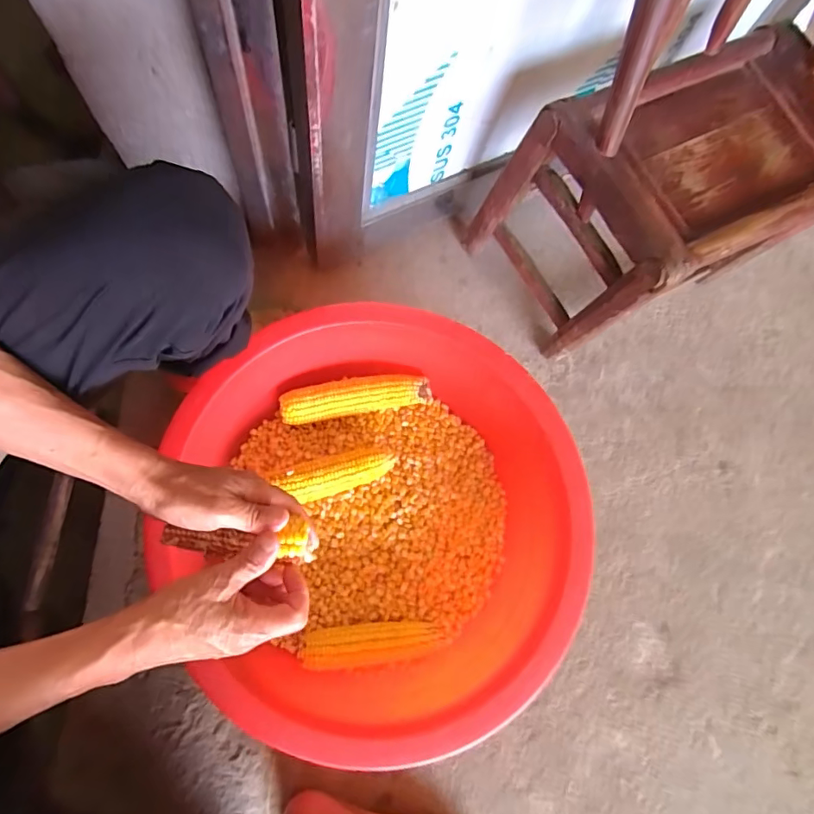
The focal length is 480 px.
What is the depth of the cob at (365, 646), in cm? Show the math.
Edges: (297, 652), (452, 633)
Physical size ≈ 19.9 cm
Size in pixels = √((452 − 297)² + (652 − 633)²) = 156 px
Distance from the camera = focal length × physical size / size in pixels = 480 × 19.9 / 156 = 61.2 cm
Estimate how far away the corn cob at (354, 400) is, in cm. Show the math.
Edges: (279, 409), (428, 383)
Physical size ≈ 22.1 cm
Size in pixels = √((428 − 279)² + (409 − 383)²) = 151 px
Distance from the camera = focal length × physical size / size in pixels = 480 × 22.1 / 151 = 70.3 cm
